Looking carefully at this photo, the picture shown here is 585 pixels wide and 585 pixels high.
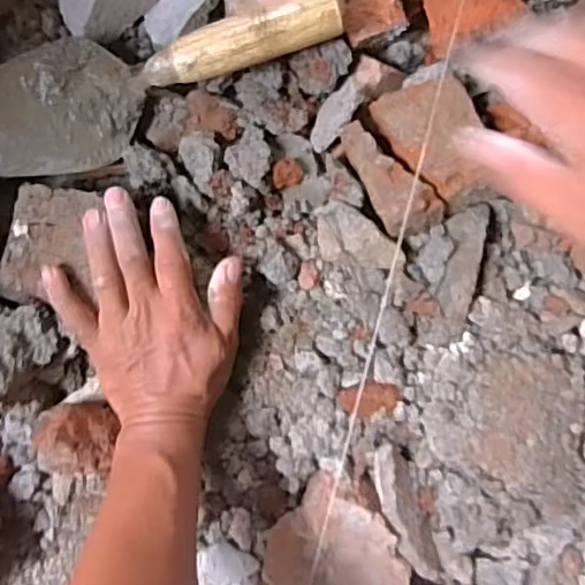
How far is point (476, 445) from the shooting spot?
1.420 feet

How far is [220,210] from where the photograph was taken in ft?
1.49

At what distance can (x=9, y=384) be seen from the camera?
1.409 ft

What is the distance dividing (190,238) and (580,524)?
1.008ft

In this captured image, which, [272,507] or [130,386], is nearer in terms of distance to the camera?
[130,386]

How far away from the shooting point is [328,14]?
391mm

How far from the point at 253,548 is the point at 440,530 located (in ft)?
0.41

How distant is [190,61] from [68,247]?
0.473 ft

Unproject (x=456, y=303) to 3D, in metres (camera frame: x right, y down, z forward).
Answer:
(0.104, 0.005, 0.437)

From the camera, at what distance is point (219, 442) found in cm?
47.9

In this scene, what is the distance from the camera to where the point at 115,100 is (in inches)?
17.45

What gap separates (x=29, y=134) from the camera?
17.30 inches

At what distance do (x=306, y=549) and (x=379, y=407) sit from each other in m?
0.10

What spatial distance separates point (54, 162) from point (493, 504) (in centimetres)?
36.2

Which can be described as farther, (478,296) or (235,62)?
(478,296)

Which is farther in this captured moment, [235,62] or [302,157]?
[302,157]

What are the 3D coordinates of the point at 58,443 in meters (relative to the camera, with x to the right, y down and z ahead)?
(-0.147, 0.093, 0.424)

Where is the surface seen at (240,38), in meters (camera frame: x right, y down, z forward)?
(-0.033, -0.158, 0.394)

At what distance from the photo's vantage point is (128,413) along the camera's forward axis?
1.441 feet

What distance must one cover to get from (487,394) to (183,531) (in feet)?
0.66

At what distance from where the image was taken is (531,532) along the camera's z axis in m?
0.46
